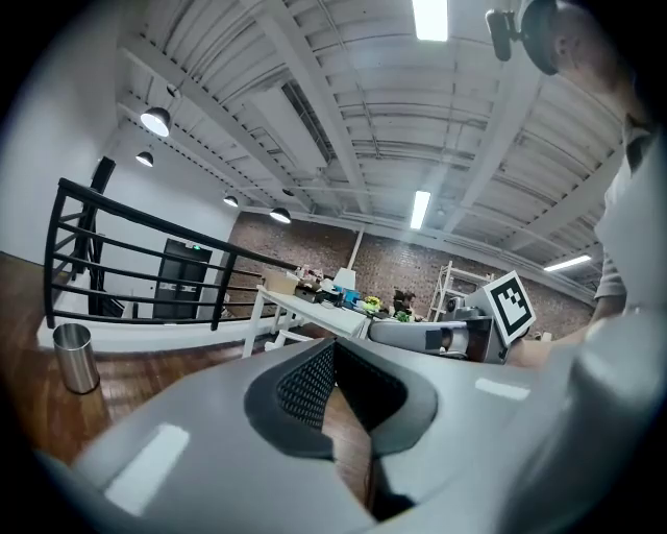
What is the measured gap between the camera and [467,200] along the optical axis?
6.192 ft

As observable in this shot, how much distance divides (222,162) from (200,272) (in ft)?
15.427

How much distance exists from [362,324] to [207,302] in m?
1.430

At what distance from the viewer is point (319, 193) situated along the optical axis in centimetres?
418.7

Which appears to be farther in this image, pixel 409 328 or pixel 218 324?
pixel 218 324

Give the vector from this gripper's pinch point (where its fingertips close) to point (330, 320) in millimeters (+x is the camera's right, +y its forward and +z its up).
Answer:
(-35, 838, -307)

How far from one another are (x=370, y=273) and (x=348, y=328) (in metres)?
3.180

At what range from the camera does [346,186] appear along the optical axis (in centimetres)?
340.7

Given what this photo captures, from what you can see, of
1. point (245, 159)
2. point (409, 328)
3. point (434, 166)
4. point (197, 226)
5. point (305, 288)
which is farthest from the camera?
point (197, 226)

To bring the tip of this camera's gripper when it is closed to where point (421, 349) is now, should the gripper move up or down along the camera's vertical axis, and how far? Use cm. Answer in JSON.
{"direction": "down", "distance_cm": 3.0}

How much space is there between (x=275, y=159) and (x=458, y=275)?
4.949 metres

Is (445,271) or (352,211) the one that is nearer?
(445,271)

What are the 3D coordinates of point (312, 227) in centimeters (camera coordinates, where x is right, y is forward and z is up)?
(-73.3, 490.2, 111.4)

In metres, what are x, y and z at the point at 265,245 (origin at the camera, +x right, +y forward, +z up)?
(-2.544, 5.443, 0.631)

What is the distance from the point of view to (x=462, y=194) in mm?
2274

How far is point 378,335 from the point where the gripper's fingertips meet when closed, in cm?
5.4

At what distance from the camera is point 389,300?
3699 mm

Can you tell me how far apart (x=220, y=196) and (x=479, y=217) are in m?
8.343

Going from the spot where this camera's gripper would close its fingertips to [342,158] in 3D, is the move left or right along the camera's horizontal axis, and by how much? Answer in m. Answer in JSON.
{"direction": "right", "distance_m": 0.101}

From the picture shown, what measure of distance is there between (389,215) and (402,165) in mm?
1908

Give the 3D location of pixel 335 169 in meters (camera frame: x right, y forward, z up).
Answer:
(-0.004, 2.956, 1.915)

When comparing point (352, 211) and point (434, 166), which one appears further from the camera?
point (352, 211)

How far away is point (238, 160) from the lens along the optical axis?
11.221 feet

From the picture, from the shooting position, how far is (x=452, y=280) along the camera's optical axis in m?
2.801

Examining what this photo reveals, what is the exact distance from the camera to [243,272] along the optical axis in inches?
60.28

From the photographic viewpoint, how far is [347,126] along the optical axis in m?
1.850

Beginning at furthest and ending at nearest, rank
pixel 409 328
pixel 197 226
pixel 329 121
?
pixel 197 226 > pixel 329 121 > pixel 409 328
